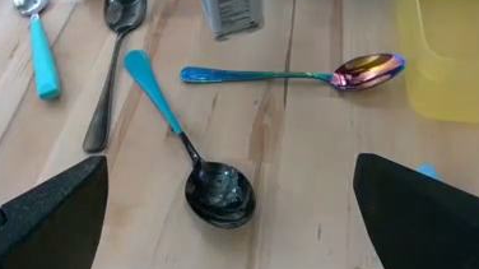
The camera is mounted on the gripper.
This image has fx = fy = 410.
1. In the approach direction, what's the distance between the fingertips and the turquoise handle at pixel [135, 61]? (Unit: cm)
The turquoise handle at pixel [135, 61]: 26.4 cm.
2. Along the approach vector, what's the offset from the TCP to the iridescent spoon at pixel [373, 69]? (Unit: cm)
That'd be 20.5 cm.
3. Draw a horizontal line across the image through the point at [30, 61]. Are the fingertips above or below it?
In the image, the fingertips are below the point at [30, 61].
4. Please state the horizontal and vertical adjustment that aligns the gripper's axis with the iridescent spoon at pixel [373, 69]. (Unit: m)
Move 0.125 m right and 0.030 m down.
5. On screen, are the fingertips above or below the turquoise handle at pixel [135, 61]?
The fingertips appear below the turquoise handle at pixel [135, 61] in the photo.
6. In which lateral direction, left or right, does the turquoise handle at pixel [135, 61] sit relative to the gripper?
Left, judging by the image.
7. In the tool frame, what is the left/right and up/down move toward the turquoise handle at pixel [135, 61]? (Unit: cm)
Go 6.4 cm left and 4.0 cm down.
